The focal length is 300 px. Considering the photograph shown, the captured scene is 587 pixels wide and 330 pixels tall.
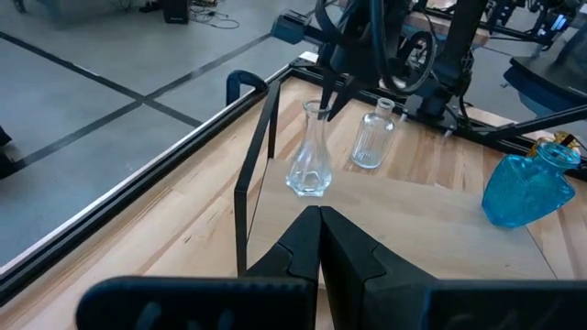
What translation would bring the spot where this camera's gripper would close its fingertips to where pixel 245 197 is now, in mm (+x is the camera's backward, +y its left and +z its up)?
(-139, 52, -6)

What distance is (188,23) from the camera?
10.861ft

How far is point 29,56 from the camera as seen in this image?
231.4 cm

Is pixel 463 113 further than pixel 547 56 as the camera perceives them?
No

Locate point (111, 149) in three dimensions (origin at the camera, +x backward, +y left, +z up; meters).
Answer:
(-1.703, 1.063, 0.101)

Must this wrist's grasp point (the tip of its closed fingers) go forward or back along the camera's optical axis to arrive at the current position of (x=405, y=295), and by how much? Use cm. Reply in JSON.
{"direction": "back", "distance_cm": 6.6}

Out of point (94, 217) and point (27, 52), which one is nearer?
point (94, 217)

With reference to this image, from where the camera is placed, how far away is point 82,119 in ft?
6.107

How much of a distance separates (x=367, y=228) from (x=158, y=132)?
1787 millimetres

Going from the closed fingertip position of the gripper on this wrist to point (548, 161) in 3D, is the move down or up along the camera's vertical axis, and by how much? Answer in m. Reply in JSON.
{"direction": "up", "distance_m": 0.026}

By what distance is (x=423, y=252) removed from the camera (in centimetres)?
38.7

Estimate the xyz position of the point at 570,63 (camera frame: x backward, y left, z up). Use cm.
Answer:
(-203.9, -190.2, 71.9)

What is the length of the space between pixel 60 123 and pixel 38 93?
413mm

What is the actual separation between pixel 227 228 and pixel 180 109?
6.192 feet

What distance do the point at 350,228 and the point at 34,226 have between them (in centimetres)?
169.1

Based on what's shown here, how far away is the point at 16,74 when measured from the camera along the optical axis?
2106mm

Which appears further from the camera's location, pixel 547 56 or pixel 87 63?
pixel 87 63

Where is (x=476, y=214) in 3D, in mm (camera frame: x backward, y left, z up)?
(-451, -277, -71)

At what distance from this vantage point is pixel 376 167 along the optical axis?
0.572m

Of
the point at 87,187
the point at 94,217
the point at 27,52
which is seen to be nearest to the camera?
the point at 94,217

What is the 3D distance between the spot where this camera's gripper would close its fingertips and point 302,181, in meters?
0.329

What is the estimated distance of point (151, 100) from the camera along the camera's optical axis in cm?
213.2

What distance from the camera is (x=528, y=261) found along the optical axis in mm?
399

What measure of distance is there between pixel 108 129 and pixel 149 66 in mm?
907

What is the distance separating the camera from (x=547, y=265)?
0.398 metres

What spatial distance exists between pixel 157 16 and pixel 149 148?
7.637ft

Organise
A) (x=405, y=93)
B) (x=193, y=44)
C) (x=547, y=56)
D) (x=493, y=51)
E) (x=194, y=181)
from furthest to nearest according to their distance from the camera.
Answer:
(x=493, y=51) → (x=193, y=44) → (x=547, y=56) → (x=194, y=181) → (x=405, y=93)
